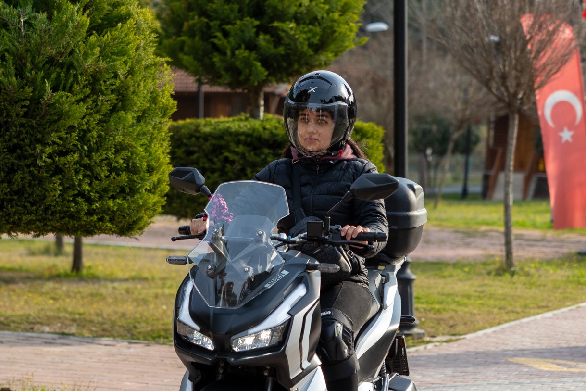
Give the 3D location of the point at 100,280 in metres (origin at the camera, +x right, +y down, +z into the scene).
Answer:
(-2.47, 1.09, 15.74)

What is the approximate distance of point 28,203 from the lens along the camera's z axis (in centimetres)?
687

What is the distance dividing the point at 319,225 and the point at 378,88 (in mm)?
36520

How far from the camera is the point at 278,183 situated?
16.8 feet

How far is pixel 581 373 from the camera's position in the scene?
9098 mm

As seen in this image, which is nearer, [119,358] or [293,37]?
[119,358]

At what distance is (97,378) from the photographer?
28.7 feet

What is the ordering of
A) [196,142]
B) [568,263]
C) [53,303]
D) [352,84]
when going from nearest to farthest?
[53,303] < [196,142] < [568,263] < [352,84]

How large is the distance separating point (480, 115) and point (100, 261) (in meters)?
26.7

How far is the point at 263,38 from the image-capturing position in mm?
16086

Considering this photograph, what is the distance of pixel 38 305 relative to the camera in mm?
12998

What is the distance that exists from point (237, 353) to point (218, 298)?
221 mm

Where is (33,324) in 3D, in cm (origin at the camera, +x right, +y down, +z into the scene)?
(-245, 122, 1155)

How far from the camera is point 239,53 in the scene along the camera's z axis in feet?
52.9

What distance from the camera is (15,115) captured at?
6.77 metres

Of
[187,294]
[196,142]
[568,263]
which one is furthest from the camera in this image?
[568,263]

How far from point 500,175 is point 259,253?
4766cm

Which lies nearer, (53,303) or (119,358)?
(119,358)

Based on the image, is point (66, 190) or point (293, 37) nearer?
point (66, 190)

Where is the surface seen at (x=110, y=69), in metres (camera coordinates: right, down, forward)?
(-1.06, -0.73, 7.06)

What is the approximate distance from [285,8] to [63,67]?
31.1 feet

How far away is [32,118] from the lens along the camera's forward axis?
6.83m

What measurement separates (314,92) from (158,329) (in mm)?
6628
